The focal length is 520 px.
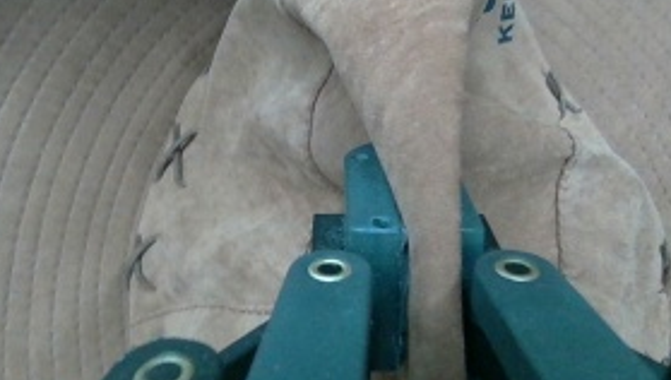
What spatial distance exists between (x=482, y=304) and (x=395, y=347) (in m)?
0.018

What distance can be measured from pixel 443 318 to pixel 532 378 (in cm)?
2.2

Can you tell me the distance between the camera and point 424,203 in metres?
0.084

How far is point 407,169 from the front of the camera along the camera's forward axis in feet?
0.283

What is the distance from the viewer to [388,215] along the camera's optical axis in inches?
3.40

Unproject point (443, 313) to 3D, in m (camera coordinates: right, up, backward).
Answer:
(0.016, -0.019, -0.080)

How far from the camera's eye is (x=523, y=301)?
0.222 ft

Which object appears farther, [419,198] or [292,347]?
[419,198]

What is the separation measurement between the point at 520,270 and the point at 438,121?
2.7 cm

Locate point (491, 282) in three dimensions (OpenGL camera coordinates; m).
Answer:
(0.021, -0.013, -0.072)

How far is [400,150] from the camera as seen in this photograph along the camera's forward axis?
0.087 metres

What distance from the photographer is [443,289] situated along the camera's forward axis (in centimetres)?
8.0

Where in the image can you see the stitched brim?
(8, 143)

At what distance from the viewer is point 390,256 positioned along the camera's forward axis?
0.083m

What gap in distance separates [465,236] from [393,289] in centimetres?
1.4

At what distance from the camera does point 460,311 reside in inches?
3.16
